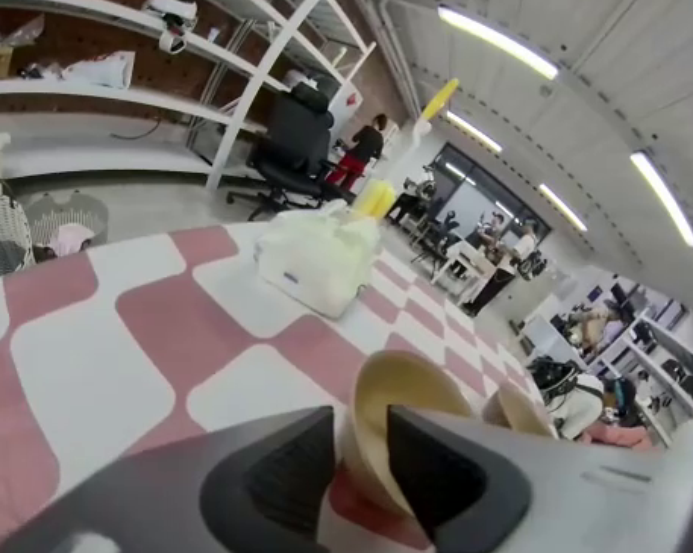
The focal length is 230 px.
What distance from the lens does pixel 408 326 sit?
11.95 inches

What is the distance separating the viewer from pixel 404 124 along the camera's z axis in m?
4.979

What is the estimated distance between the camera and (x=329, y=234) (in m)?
0.198

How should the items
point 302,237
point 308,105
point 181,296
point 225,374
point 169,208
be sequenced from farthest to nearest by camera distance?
point 308,105, point 169,208, point 302,237, point 181,296, point 225,374

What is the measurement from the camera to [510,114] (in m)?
2.671

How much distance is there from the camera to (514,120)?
271.0 centimetres

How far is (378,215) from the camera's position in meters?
0.358

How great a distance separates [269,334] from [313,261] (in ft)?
0.238

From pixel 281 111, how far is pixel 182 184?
955 mm

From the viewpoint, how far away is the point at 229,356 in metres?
0.136

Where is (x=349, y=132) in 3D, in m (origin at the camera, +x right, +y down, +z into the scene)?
(0.021, -2.572, 3.746)

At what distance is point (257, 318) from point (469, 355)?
1.106 feet

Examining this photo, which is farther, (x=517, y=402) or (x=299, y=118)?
(x=299, y=118)

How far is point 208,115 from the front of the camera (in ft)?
4.455

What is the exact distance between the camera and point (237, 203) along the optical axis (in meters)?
1.803

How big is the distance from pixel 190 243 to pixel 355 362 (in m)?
0.193

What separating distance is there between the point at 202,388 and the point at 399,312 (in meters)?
0.265

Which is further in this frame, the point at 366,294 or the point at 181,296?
the point at 366,294

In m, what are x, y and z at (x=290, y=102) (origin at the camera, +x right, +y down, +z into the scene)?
(-0.469, -1.413, 1.609)

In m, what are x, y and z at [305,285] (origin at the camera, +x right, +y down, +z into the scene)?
(-0.038, 0.008, 0.209)

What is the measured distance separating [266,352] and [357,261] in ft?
0.375

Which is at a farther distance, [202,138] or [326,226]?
[202,138]

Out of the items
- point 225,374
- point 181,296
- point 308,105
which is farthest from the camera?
point 308,105
